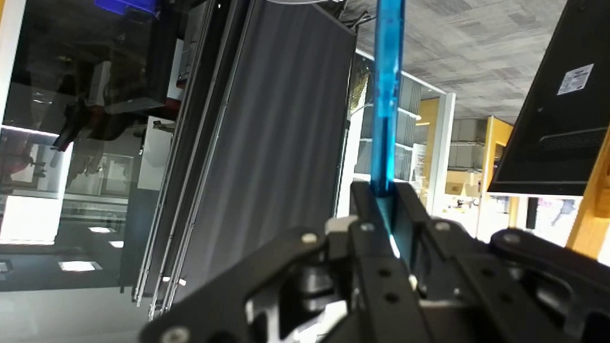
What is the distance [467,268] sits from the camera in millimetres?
99

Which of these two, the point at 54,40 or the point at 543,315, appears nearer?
the point at 543,315

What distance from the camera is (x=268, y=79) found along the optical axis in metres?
2.124

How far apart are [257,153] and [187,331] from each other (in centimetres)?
204.3

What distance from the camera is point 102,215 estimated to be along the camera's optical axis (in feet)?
10.939

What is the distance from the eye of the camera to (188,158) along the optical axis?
1.941 m

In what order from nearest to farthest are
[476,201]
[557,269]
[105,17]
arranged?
1. [557,269]
2. [105,17]
3. [476,201]

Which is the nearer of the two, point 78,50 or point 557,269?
point 557,269

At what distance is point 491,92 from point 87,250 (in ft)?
11.863

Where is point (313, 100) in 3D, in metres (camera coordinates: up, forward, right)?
(0.417, 2.408, 0.048)

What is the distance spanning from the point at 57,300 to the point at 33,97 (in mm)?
1633

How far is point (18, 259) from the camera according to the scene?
2837 millimetres

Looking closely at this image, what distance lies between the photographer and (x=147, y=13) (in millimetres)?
2172

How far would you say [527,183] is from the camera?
1.081 metres

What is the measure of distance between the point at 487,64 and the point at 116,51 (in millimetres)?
2741

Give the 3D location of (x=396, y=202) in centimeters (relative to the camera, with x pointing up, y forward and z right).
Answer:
(-1.2, 15.8, 3.5)

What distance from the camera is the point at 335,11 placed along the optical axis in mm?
2528

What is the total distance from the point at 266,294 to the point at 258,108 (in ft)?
6.694

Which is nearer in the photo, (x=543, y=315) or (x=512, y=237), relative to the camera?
(x=543, y=315)

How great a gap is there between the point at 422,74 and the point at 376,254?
3.589 metres

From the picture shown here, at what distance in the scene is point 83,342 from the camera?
2839 millimetres

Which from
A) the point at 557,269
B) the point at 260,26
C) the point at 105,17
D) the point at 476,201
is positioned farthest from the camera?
the point at 476,201

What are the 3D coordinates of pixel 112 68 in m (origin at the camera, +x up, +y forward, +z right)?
(0.768, 3.074, -1.435)
